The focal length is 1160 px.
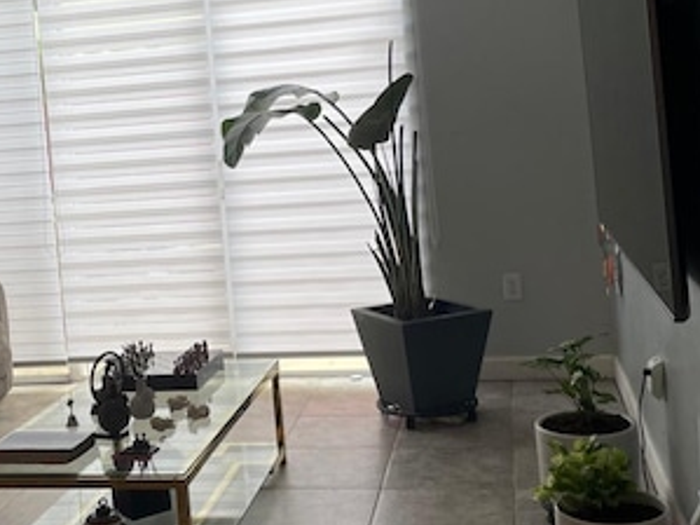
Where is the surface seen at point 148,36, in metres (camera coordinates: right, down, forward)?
(-0.93, -1.04, 5.26)

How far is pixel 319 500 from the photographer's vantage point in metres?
3.72

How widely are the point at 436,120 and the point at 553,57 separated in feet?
1.84

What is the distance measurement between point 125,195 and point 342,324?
3.86 ft

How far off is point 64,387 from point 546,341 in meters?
2.21

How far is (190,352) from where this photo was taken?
12.8 ft

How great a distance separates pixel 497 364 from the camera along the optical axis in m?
5.23

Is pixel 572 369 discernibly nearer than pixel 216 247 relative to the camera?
Yes

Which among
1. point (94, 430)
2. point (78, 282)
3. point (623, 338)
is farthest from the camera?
point (78, 282)

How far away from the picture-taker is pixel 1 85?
5383mm

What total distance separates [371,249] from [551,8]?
51.7 inches

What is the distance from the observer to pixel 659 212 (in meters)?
2.27

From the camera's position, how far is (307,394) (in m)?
5.08

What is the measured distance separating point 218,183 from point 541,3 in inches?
64.0

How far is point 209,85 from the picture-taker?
206 inches

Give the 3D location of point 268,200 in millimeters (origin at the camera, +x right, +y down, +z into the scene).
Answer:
(-372, -281, 5241)

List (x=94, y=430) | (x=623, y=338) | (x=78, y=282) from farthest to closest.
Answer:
(x=78, y=282)
(x=623, y=338)
(x=94, y=430)

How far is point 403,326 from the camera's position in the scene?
14.4ft

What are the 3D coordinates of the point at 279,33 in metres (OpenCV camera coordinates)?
(-0.31, -1.03, 5.16)

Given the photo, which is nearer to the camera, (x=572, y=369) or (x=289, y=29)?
(x=572, y=369)

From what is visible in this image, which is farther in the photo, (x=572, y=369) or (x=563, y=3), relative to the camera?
(x=563, y=3)

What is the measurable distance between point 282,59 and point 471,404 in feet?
5.74

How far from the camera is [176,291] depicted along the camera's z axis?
5386mm
